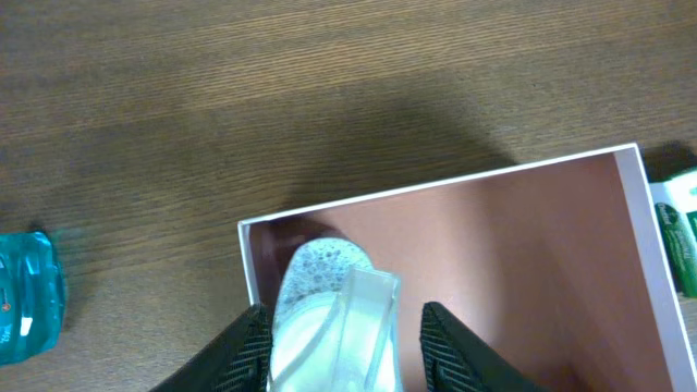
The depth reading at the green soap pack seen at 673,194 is 23.9 cm.
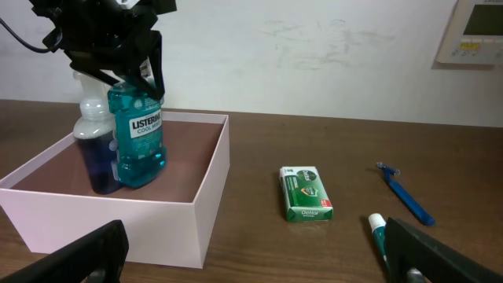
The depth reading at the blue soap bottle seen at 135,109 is 29.6 cm.
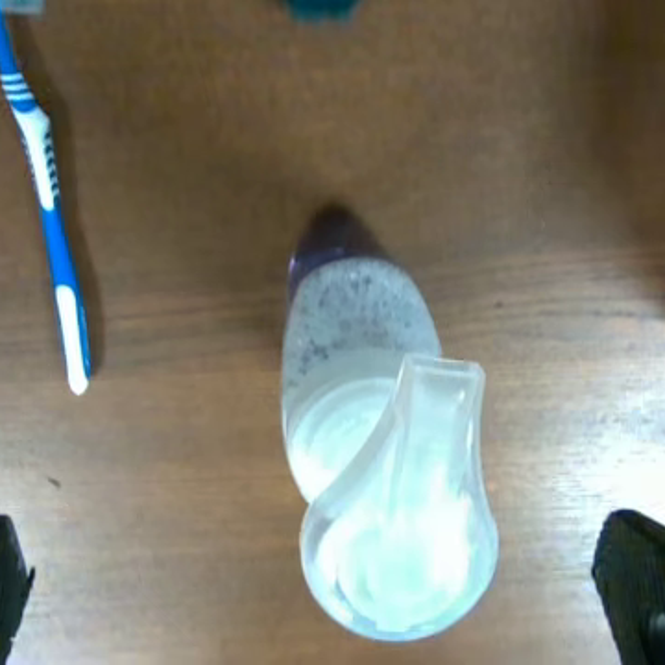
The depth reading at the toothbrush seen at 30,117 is 22.6 cm.
